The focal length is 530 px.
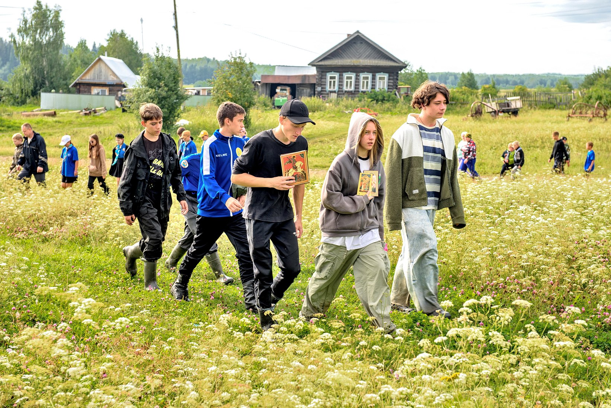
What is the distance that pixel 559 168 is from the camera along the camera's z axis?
16391mm

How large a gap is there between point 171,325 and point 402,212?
250 cm

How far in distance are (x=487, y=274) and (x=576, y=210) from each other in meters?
4.27

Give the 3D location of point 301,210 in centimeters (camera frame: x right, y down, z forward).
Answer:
(-4, 6, 532)

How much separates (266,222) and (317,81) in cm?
4469

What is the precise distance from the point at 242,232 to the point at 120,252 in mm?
3168

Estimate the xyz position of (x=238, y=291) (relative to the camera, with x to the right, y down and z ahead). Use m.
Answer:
(-0.81, 1.06, 6.46)

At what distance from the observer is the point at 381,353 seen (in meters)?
4.34

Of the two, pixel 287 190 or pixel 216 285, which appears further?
pixel 216 285

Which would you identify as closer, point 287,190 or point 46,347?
point 46,347

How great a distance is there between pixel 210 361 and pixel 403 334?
6.11ft

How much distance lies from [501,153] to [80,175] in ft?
50.5

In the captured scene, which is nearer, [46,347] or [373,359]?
[46,347]

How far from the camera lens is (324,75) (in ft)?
158

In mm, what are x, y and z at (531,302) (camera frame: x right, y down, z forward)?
(2414, 1057, 5707)

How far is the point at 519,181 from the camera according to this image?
12.2m

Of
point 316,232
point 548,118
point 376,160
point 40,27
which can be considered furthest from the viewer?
point 40,27

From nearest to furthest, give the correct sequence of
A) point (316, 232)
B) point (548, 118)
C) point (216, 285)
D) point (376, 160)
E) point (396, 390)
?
point (396, 390), point (376, 160), point (216, 285), point (316, 232), point (548, 118)

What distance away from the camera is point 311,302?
5.10m

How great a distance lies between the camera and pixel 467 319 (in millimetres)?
4191

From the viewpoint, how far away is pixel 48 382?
139 inches

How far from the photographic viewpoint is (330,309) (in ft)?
18.2

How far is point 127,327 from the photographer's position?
14.9 feet
